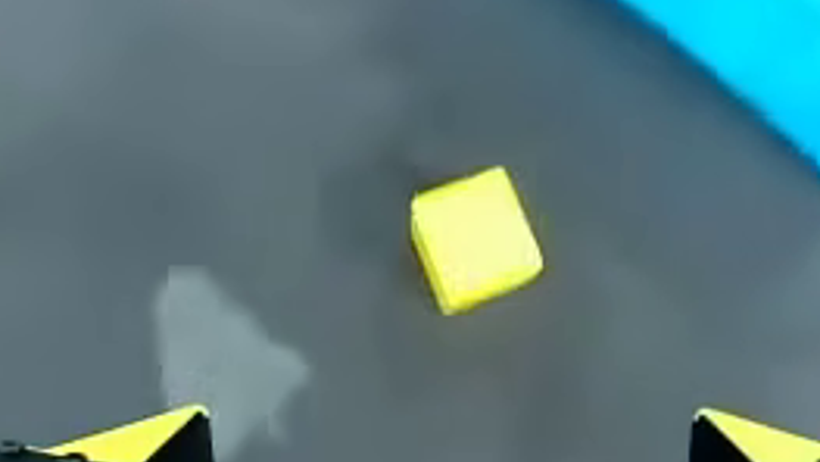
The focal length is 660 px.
| object width the yellow cube at (469, 226) | 3.2 cm |
| estimated depth of the yellow cube at (469, 226) | 19.1 cm |
